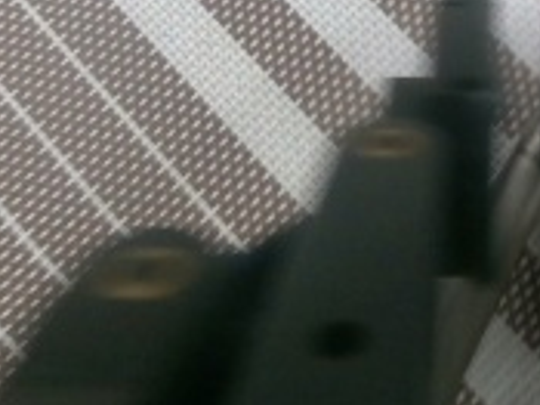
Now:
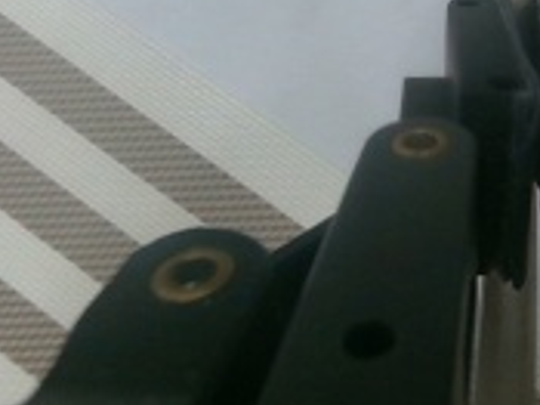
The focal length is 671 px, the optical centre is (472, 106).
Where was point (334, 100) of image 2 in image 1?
out of view
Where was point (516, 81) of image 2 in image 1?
on the gripper
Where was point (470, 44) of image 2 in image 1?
on the gripper
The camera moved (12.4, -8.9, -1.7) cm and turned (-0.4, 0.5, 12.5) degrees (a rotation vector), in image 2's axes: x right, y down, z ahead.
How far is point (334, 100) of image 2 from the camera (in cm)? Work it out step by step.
In image 1: out of view, so can't triangulate
Depth ≈ 14.9 cm
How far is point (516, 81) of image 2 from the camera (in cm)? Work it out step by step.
In image 1: it moves with the camera, so can't triangulate
Depth ≈ 8.9 cm
